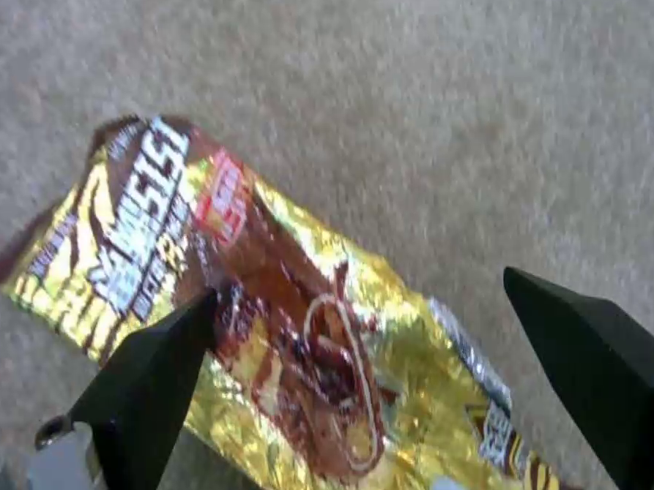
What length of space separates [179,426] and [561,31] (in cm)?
24.5

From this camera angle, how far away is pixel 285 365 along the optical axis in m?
0.123

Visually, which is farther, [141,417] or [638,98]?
[638,98]

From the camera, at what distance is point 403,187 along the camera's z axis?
161 mm

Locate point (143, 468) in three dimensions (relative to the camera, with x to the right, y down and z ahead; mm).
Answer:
(-41, 37, 80)

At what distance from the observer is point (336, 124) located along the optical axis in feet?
0.549

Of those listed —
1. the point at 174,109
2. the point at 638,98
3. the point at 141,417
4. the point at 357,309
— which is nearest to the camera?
the point at 141,417

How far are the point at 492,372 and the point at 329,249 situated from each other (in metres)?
0.065

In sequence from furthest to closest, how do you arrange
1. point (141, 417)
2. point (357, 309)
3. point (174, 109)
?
point (174, 109), point (357, 309), point (141, 417)

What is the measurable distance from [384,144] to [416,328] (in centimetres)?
7.4

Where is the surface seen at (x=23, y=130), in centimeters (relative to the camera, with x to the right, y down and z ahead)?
(-12.4, -3.5, 14.8)

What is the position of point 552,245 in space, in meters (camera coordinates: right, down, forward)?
(0.103, 0.000, 0.162)

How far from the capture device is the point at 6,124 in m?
0.148

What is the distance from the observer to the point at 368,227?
0.153m

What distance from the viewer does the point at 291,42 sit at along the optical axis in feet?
0.588

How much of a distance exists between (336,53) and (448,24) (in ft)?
0.219

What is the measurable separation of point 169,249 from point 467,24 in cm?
17.7

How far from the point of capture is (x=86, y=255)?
12.9cm

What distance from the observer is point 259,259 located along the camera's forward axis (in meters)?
0.132

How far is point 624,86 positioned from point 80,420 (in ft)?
0.878

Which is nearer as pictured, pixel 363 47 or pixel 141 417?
pixel 141 417

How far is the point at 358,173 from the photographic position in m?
0.161

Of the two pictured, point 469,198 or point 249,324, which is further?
point 469,198
